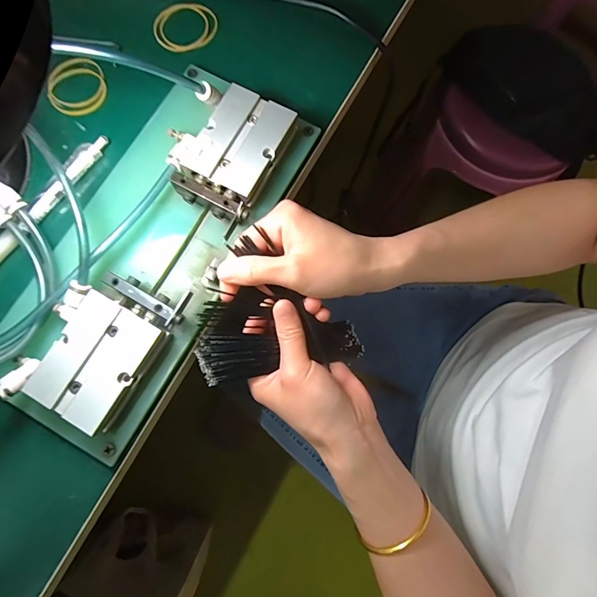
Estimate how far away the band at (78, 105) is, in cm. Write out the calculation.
Opposite edges: (46, 87), (107, 87)
Real size ≈ 5.0 cm
Size in the image = 107 - 46 = 61 px
Focal length ≈ 360 px
Depth = focal length × real size / size in the image = 360 × 5.0 / 61 = 29.5 cm
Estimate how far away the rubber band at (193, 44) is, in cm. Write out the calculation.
Opposite edges: (152, 27), (218, 27)
Real size ≈ 5.6 cm
Size in the image = 218 - 152 = 66 px
Depth = focal length × real size / size in the image = 360 × 5.6 / 66 = 30.5 cm
